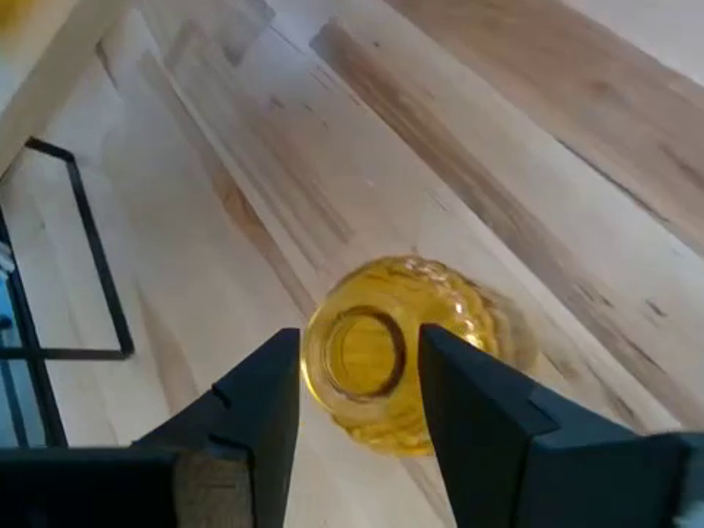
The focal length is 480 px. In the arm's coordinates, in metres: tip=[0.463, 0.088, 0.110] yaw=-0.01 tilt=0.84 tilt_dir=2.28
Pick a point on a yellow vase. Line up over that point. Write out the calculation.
Yellow vase: at (404, 292)
Going straight down, the gripper lands at: (393, 350)
Error right in the picture ≈ 0.001 m
Error up in the picture ≈ 0.016 m
Picture right, in the arm's axes = (cos(yaw), sin(yaw)) = (cos(-0.01), sin(-0.01)) = (1.000, -0.010)
Picture up, in the arm's axes = (-sin(yaw), cos(yaw)) = (0.010, 1.000)
Move = error right · picture right + error up · picture up = 0.001 · (1.000, -0.010) + 0.016 · (0.010, 1.000) = (0.001, 0.016) m
Target = tip + move = (0.463, 0.088) + (0.001, 0.016) = (0.464, 0.104) m
Length of the move = √(0.001² + 0.016²) = 0.016 m
Lined up already (within 0.02 m)? 0.016 < 0.02, so yes
